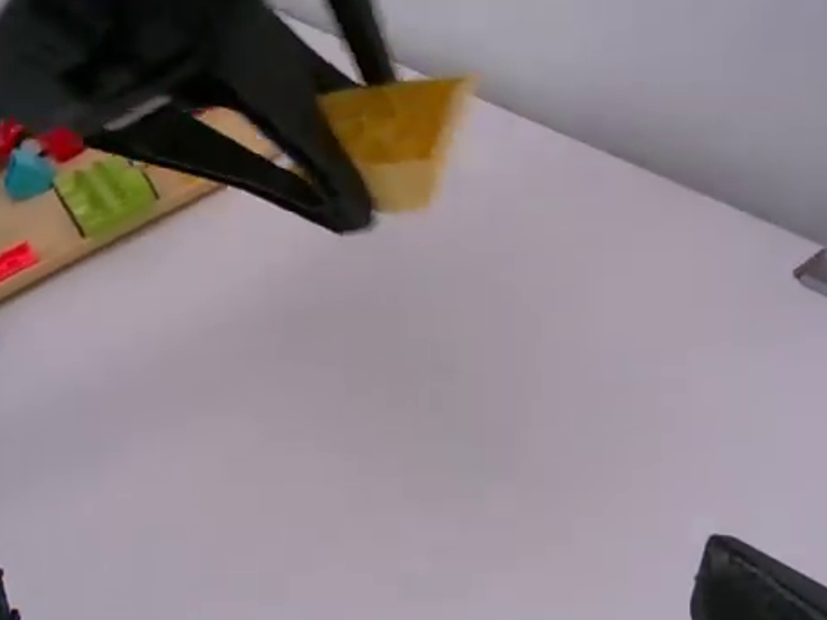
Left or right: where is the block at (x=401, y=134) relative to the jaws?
right
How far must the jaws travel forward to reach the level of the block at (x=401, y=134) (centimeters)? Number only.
11.7
